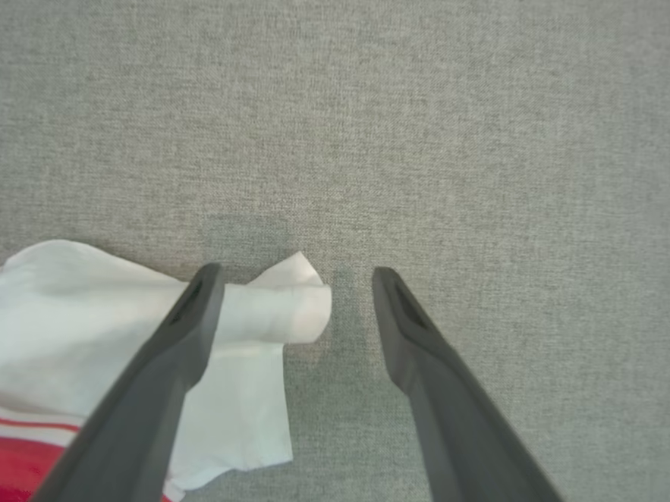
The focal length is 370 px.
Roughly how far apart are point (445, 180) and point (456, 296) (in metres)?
0.048

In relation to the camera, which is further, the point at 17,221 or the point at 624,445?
the point at 624,445

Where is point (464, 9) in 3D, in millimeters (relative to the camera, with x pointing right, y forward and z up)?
(56, 165, 105)

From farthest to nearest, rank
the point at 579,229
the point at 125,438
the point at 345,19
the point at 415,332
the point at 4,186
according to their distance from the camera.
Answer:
the point at 579,229 > the point at 345,19 > the point at 4,186 > the point at 415,332 > the point at 125,438

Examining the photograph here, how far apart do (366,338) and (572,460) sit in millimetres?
112

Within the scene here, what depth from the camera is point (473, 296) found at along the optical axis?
0.164 m

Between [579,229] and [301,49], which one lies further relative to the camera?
[579,229]

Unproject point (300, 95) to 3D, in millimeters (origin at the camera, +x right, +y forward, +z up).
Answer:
(-14, 148, 63)

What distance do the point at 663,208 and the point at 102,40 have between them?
256 millimetres

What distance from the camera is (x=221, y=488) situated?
0.143 metres

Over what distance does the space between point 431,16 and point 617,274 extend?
0.460 feet

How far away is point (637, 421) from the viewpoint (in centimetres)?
18.6

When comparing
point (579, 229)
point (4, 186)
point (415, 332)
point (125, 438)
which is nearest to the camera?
point (125, 438)

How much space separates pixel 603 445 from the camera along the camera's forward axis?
183mm

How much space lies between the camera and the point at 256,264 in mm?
144

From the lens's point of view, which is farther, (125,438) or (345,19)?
(345,19)

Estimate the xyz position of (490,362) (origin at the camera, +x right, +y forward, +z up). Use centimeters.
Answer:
(6.4, 16.7, -4.7)

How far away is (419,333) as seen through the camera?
0.086 m

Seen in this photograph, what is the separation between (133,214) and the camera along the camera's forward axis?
0.437 ft

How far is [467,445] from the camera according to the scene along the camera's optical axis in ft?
0.213

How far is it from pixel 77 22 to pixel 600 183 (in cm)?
23.2

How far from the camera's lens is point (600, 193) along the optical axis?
0.179m
